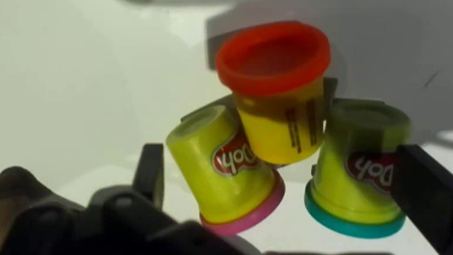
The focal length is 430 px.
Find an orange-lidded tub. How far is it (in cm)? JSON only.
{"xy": [281, 120], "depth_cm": 19.1}
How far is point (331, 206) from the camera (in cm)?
21.3
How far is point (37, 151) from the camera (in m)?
0.280
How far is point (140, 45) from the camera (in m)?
0.230
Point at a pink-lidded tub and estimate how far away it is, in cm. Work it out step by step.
Position in the image: (212, 178)
Edge pixels: (186, 115), (257, 222)
Size in pixels = sqrt((257 - 186)^2 + (222 - 115)^2) = 128 px
Real size: about 6.9 cm
Depth = focal length * real size / size in pixels = 430 * 6.9 / 128 = 23.2 cm
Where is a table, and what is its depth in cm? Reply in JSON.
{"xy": [57, 79], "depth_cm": 24.9}
